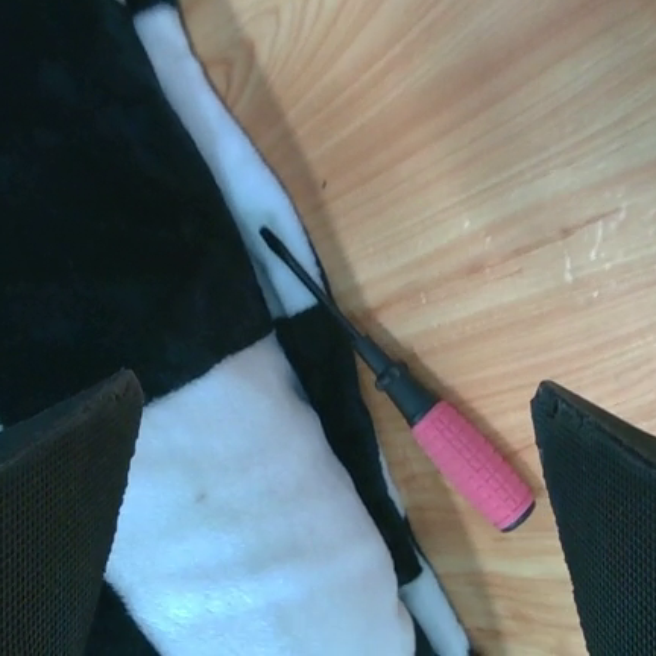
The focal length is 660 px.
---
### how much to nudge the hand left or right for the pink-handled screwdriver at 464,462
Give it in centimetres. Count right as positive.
5.0

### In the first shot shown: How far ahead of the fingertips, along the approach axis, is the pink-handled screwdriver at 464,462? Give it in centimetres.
3.5

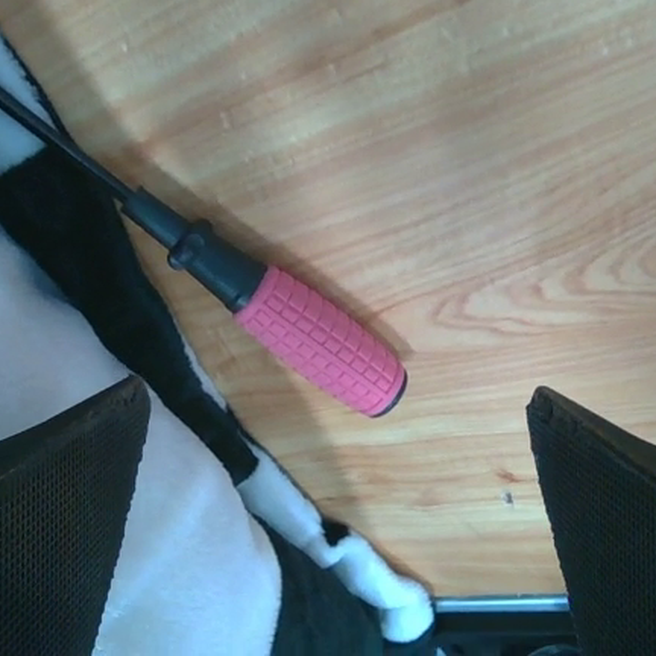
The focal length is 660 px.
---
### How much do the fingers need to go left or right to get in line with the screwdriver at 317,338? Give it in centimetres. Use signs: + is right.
-0.5

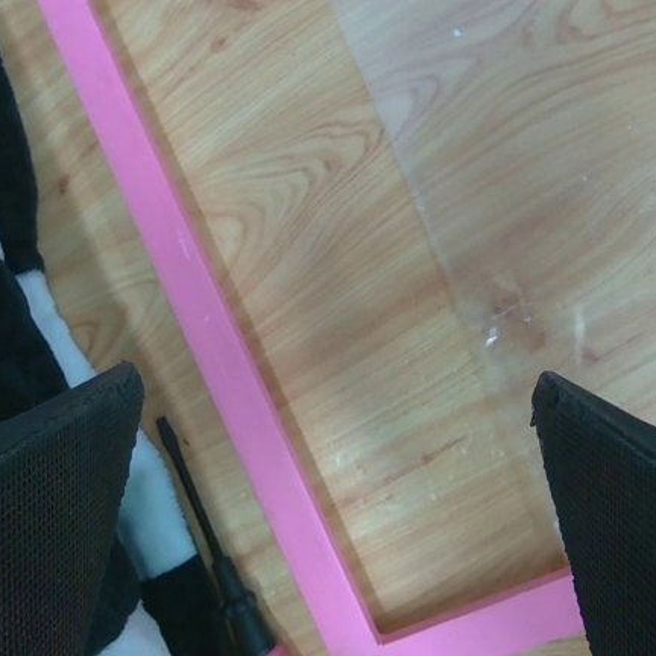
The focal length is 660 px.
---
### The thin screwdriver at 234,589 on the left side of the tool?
Yep

